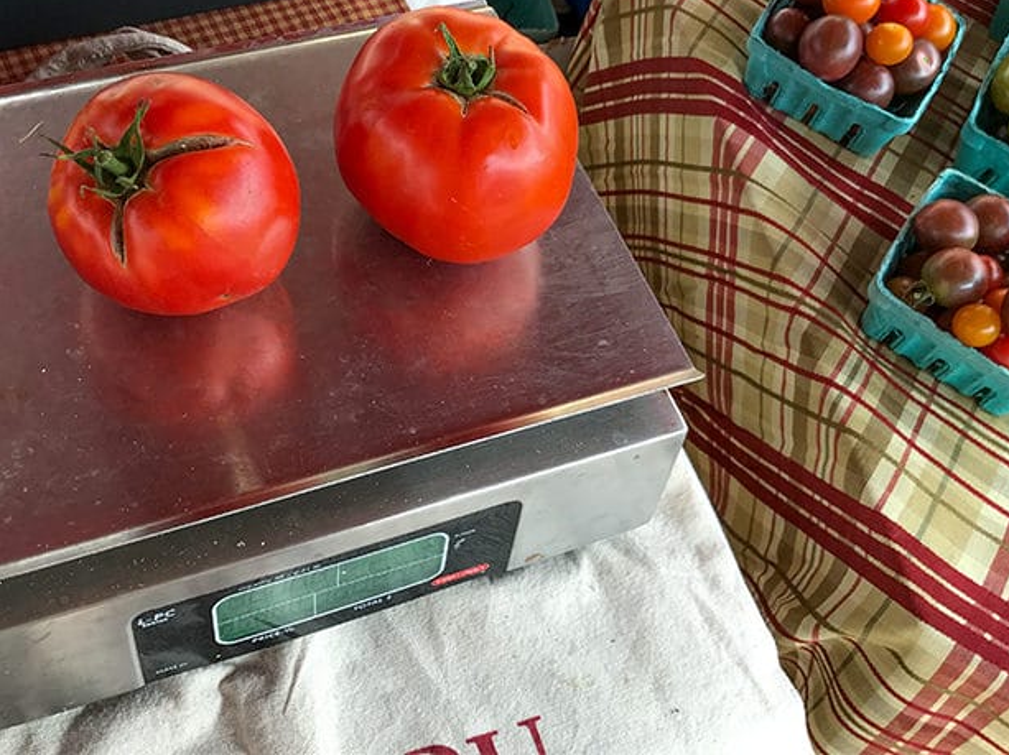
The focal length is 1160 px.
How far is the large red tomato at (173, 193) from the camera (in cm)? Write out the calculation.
Edges: (47, 193), (300, 193)
Actual size ~ 12.9 cm
Size in pixels = 300 - 47 = 253 px
Depth = focal length * actual size / size in pixels = 1160 * 12.9 / 253 = 59.1 cm
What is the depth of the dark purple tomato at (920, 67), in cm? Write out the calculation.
Edges: (935, 47), (895, 94)
Actual size ~ 5.5 cm
Size in pixels = sqrt((935 - 895)**2 + (94 - 47)**2) = 62 px
Depth = focal length * actual size / size in pixels = 1160 * 5.5 / 62 = 102.9 cm
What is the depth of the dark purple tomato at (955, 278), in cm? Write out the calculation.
Edges: (920, 277), (990, 277)
Actual size ~ 5.4 cm
Size in pixels = 990 - 920 = 70 px
Depth = focal length * actual size / size in pixels = 1160 * 5.4 / 70 = 89.5 cm
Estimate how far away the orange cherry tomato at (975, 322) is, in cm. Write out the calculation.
Edges: (949, 326), (1001, 326)
Actual size ~ 4.0 cm
Size in pixels = 1001 - 949 = 52 px
Depth = focal length * actual size / size in pixels = 1160 * 4.0 / 52 = 89.2 cm
